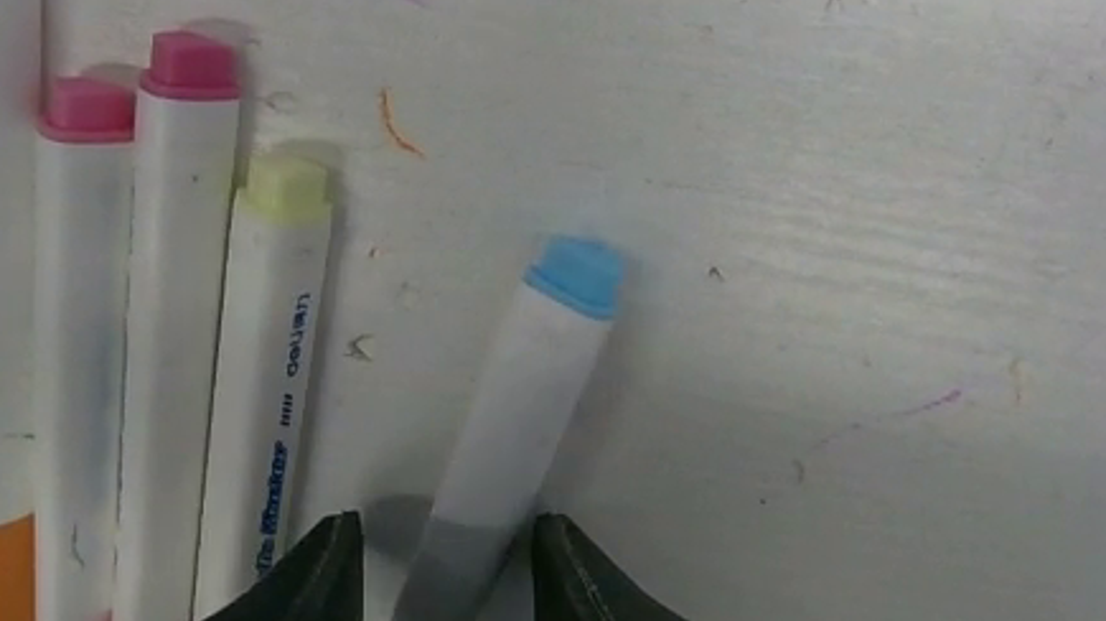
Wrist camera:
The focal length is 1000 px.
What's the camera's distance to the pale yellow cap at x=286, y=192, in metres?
Roughly 0.130 m.

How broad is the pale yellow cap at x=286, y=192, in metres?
Best guess: 0.011 m.

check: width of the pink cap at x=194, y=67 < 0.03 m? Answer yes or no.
Yes

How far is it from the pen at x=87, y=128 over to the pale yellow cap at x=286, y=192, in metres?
My estimate is 0.028 m.

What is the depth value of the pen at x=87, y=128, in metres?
It's about 0.131 m away.

